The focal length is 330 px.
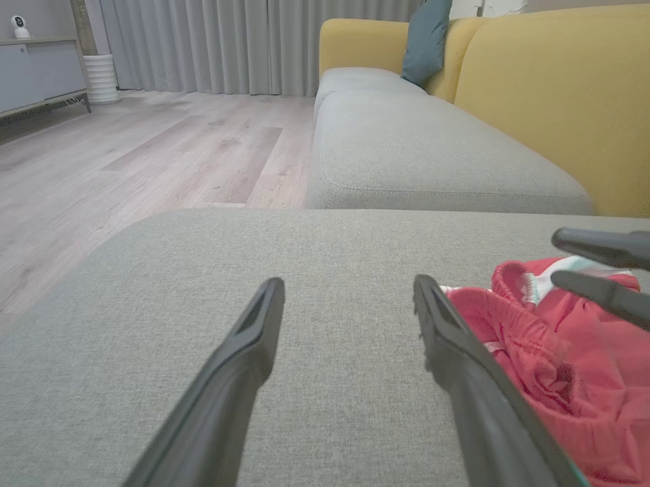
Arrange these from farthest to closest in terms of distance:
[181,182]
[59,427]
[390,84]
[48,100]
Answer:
[48,100] > [390,84] > [181,182] > [59,427]

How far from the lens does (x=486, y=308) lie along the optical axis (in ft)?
0.65

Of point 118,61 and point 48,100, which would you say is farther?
point 118,61

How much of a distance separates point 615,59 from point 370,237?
0.69m

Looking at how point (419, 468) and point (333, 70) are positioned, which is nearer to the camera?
point (419, 468)

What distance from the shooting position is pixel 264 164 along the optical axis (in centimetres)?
168.8

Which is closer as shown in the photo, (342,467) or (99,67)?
(342,467)

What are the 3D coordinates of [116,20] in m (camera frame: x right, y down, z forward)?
(-1.965, -2.111, 3.224)

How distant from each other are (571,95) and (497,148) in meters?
0.23

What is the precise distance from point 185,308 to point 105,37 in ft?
13.49

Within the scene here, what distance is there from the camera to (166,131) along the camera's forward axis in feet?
7.06

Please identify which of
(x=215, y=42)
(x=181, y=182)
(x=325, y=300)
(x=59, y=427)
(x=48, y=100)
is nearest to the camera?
(x=59, y=427)

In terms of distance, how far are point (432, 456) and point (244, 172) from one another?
1542 millimetres

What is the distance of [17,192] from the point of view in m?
1.35

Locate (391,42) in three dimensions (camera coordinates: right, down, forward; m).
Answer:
(0.483, -1.471, 2.419)

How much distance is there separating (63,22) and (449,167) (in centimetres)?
341.3

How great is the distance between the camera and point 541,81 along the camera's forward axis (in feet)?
2.79

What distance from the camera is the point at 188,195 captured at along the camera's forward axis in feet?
4.42

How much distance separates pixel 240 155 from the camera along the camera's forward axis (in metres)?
1.78

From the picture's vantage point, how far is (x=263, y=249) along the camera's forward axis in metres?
0.34

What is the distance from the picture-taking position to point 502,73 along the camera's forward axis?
1063 mm

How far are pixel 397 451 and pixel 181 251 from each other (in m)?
0.27

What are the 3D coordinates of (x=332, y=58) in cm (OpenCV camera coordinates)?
(6.2, -141.2, 256.0)
